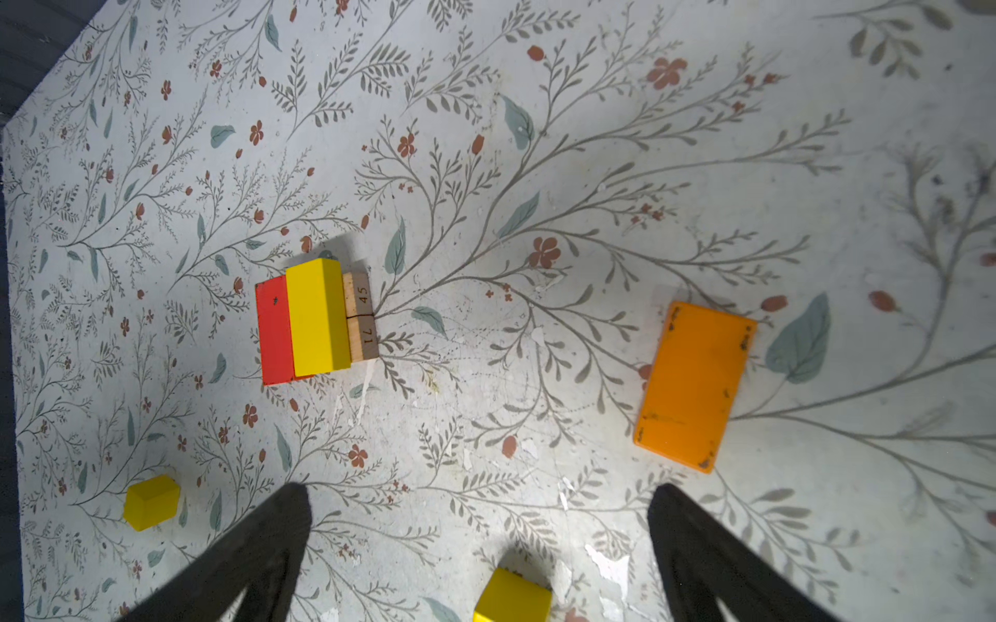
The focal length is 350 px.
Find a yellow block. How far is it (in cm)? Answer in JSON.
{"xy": [316, 301], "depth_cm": 19.6}
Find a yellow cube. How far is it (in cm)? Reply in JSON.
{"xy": [513, 599], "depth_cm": 16.1}
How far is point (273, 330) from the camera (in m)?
0.21
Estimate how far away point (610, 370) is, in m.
0.16
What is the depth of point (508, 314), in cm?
18.2
